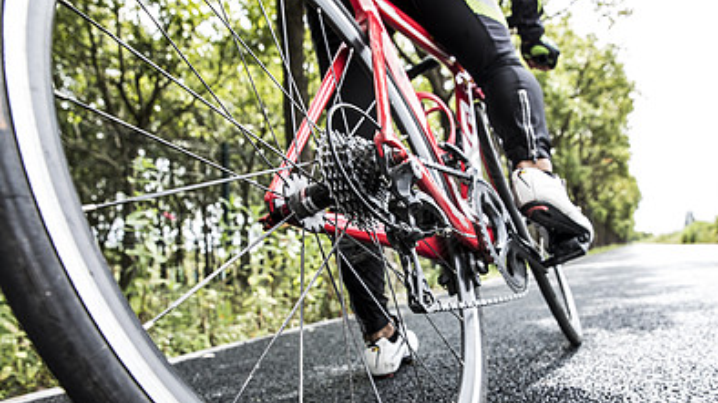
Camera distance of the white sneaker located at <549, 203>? 114.0 cm
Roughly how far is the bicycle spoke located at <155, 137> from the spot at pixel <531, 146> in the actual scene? 72.5 cm
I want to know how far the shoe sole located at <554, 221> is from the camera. 117.7 cm
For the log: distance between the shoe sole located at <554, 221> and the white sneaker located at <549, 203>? 5.4 cm
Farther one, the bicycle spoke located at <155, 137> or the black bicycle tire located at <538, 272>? The black bicycle tire
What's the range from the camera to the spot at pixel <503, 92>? 112.1 cm
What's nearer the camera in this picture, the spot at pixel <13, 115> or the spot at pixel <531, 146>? The spot at pixel <13, 115>
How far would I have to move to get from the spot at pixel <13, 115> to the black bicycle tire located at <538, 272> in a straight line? 114.2 cm
